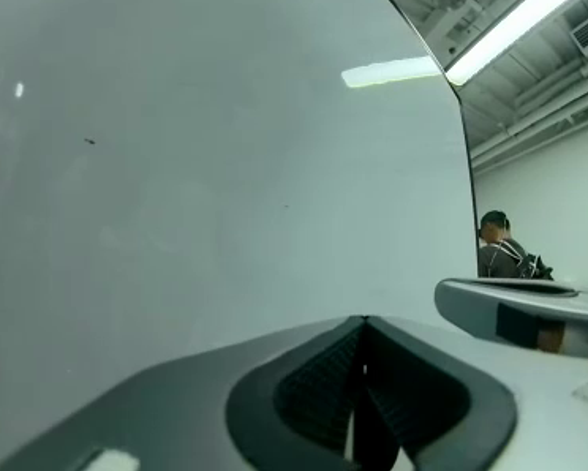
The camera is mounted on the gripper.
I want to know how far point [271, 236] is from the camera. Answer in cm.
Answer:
16.3cm
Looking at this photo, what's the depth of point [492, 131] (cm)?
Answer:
166.8cm
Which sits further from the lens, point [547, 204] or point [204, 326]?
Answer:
Point [547, 204]
